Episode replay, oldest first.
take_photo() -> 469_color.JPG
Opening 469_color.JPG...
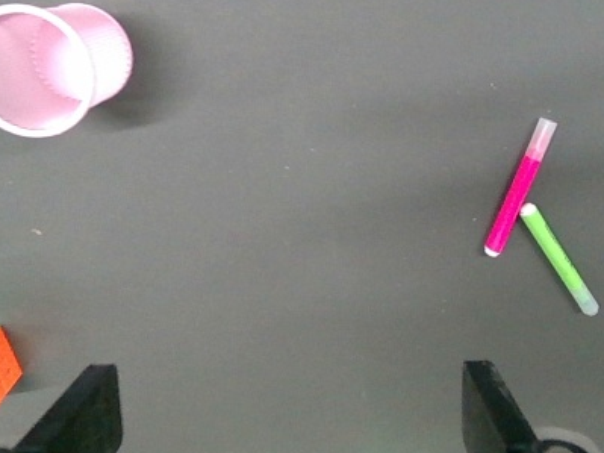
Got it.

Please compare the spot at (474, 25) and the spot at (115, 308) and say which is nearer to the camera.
spot at (474, 25)
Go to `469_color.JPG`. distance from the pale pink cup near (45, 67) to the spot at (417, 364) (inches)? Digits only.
17.3
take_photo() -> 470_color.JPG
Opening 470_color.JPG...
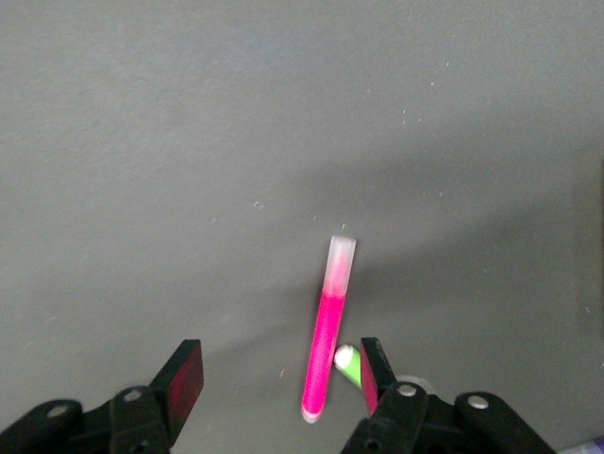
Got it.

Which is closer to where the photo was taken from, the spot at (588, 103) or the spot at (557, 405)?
spot at (588, 103)
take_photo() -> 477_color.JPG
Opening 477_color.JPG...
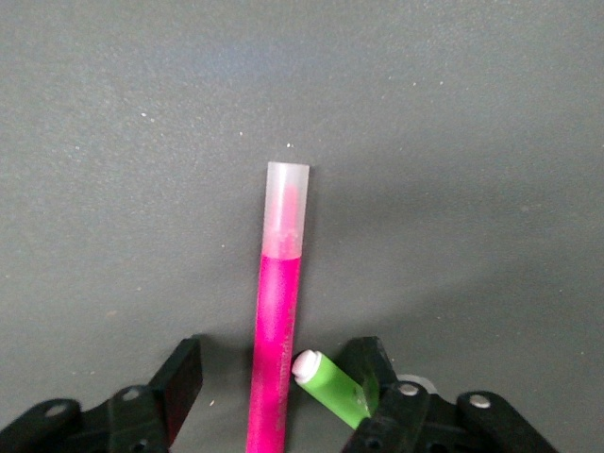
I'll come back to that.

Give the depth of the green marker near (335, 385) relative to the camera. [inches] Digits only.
5.9
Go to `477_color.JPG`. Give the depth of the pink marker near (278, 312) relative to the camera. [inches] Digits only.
5.5
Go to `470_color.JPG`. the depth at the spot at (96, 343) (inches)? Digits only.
10.0
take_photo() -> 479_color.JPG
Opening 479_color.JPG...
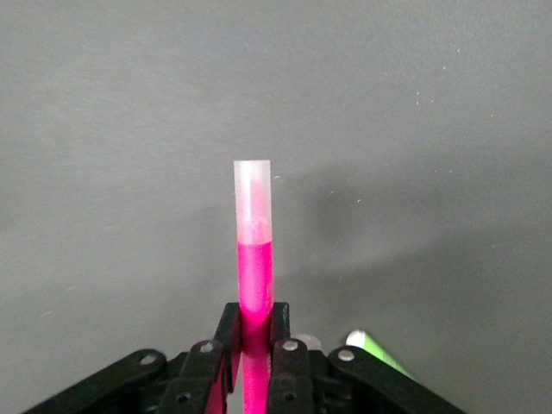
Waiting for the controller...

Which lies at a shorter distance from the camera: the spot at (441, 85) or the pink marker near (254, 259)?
pink marker near (254, 259)
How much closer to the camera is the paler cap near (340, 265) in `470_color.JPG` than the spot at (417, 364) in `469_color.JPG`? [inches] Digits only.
14.4
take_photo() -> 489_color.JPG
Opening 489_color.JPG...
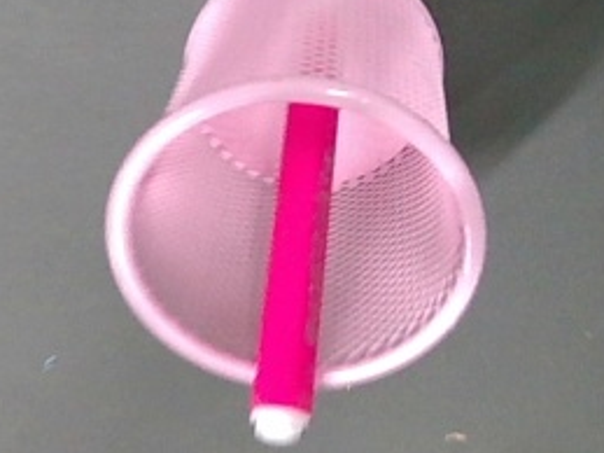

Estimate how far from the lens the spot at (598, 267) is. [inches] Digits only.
13.3
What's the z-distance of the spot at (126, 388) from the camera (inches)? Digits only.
15.3
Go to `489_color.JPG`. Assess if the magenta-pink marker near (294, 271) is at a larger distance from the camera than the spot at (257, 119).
Nope
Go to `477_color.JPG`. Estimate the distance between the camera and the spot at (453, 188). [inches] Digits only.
5.8
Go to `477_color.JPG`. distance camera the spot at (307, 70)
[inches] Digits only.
5.4
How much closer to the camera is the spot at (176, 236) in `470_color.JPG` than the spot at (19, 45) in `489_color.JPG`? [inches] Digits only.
2.7
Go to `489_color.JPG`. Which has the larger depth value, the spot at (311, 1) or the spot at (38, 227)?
spot at (38, 227)
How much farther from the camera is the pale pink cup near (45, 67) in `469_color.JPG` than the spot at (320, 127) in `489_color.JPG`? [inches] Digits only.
9.2
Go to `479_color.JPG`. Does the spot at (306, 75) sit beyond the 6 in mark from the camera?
Yep
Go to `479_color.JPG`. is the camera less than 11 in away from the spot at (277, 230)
Yep
